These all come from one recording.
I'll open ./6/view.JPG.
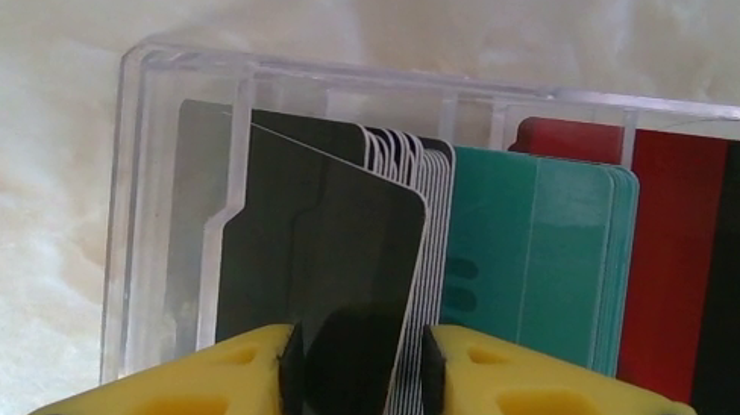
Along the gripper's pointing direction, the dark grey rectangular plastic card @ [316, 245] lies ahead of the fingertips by 0.008 m.
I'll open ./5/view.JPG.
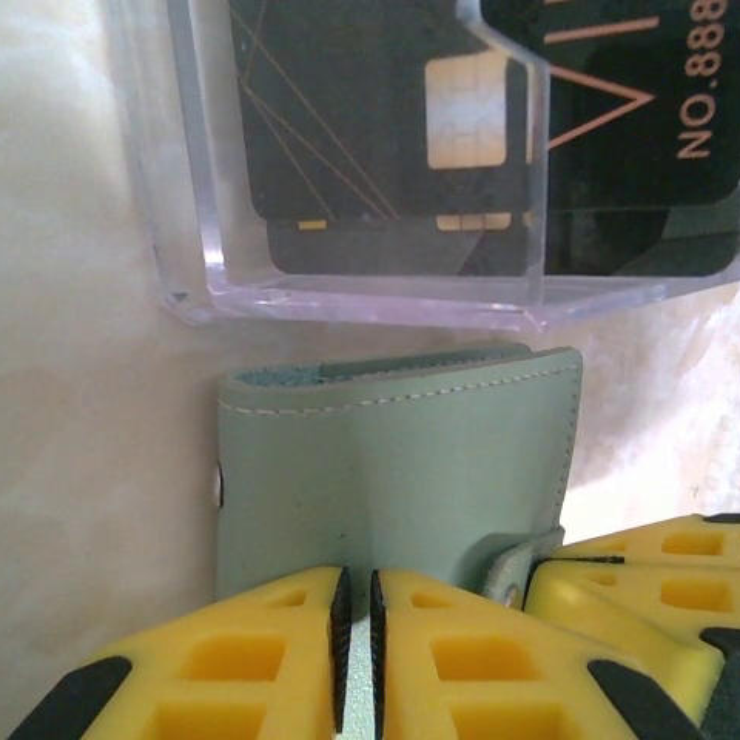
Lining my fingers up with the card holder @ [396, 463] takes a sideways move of 0.006 m to the right.
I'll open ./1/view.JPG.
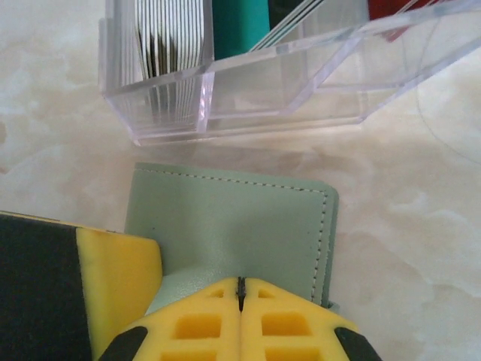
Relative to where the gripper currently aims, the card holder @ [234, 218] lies 0.003 m to the left and 0.020 m up.
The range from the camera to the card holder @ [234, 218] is 0.097 m.
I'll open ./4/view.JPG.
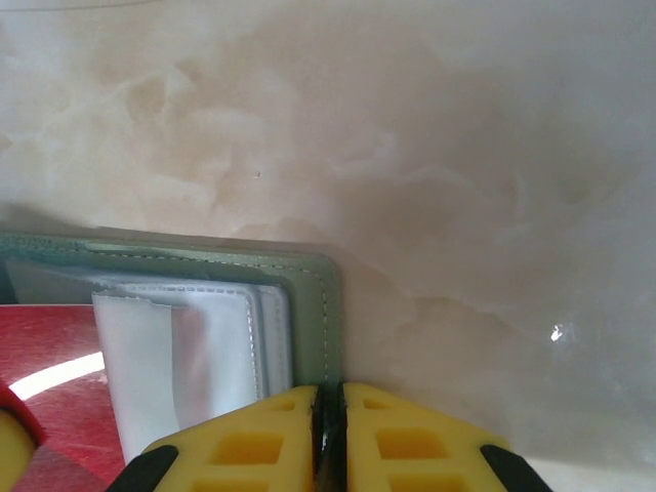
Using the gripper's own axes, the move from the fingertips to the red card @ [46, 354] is 0.073 m to the left, 0.004 m up and 0.012 m forward.
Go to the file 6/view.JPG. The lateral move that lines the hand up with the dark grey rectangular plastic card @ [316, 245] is 0.008 m to the left.
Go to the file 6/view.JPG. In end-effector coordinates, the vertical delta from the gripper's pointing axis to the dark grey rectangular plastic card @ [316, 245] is 0.015 m up.
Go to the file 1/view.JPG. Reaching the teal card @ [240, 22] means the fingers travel 0.000 m to the left, 0.077 m up and 0.020 m forward.
